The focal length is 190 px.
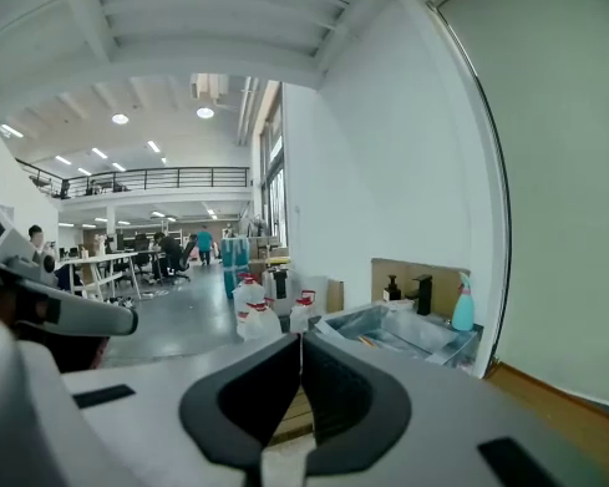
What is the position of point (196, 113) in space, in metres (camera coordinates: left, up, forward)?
(3.196, 3.809, 4.476)

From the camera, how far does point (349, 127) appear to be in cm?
127.4

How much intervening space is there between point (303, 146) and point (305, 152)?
121 mm

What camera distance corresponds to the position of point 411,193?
85.9cm

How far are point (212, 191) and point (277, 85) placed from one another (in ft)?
11.863

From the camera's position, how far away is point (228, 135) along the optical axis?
16.938ft

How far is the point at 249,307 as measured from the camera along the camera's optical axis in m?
1.205

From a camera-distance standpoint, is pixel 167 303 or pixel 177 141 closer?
pixel 167 303

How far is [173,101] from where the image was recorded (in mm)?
4068

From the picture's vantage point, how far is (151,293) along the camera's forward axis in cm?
257.7

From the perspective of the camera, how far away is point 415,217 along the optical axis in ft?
2.800

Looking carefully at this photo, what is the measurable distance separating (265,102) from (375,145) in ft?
14.068

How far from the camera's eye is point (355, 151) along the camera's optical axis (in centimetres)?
123.6

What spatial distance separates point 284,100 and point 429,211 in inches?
120.27

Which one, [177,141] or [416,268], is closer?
[416,268]

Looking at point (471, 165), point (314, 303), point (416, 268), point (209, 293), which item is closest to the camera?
point (471, 165)

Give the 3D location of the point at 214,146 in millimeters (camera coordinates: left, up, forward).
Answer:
(2768, 2995, 5139)

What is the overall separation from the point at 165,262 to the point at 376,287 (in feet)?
12.678

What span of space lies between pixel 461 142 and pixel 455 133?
0.203ft

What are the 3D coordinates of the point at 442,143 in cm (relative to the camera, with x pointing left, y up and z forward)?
(-61.5, 44.9, 66.9)

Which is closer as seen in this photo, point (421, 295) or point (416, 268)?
point (421, 295)

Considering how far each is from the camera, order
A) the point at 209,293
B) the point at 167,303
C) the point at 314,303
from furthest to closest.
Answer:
the point at 209,293 → the point at 167,303 → the point at 314,303

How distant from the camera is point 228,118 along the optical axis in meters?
4.912
